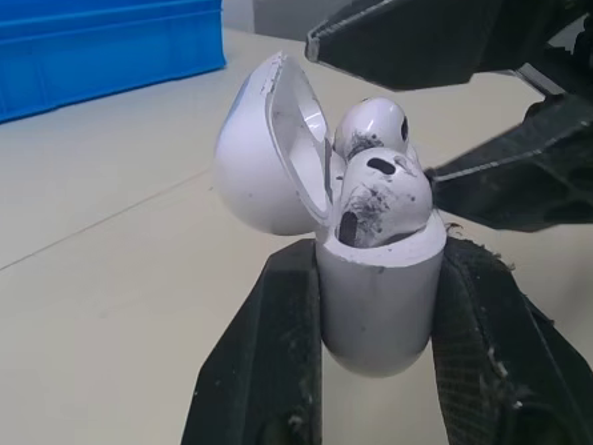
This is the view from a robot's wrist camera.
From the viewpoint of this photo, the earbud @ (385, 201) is 7.7 cm away.
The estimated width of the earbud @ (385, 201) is 1.3 cm.
